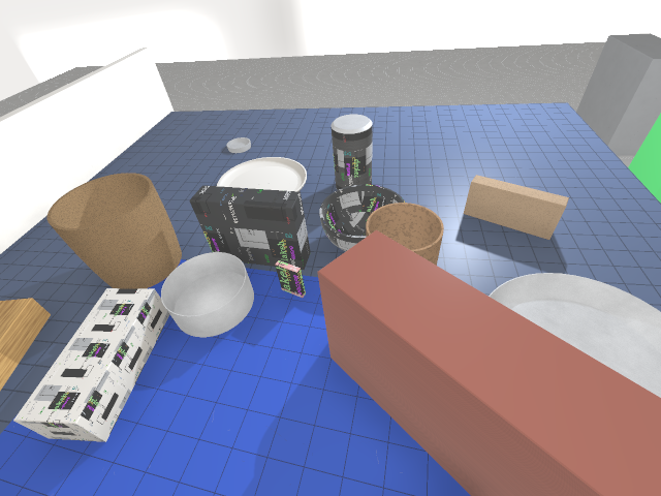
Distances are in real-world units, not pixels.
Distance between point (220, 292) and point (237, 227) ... 8.9 centimetres
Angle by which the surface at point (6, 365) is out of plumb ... 0°
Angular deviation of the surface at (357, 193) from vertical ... 7°
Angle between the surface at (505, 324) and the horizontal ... 0°
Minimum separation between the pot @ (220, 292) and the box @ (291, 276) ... 3.7 centimetres
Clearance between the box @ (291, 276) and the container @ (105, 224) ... 16.6 centimetres
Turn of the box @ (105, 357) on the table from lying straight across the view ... 86°
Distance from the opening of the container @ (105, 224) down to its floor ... 11.4 centimetres
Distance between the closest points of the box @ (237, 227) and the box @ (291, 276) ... 3.3 centimetres
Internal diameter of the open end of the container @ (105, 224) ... 11.6 centimetres
